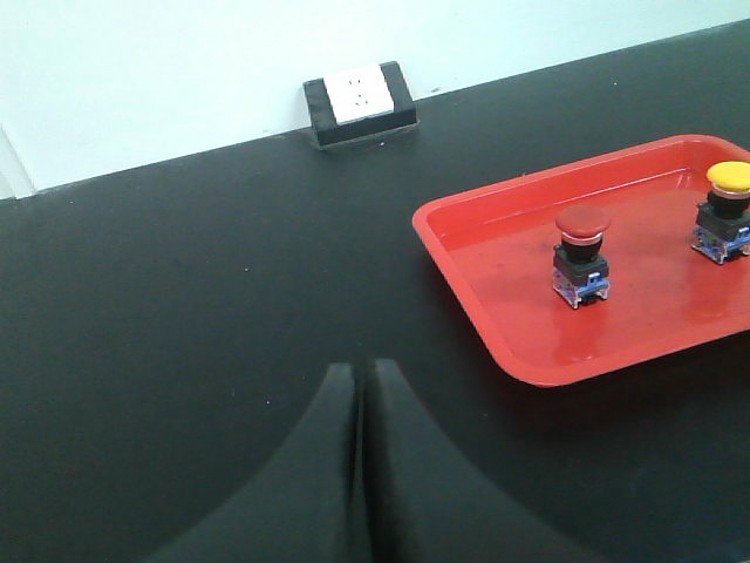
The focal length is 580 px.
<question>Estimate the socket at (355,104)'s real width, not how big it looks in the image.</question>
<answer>5.7 inches</answer>
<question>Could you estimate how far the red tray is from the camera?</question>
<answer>22.3 inches</answer>
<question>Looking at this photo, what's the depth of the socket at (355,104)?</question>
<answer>32.4 inches</answer>
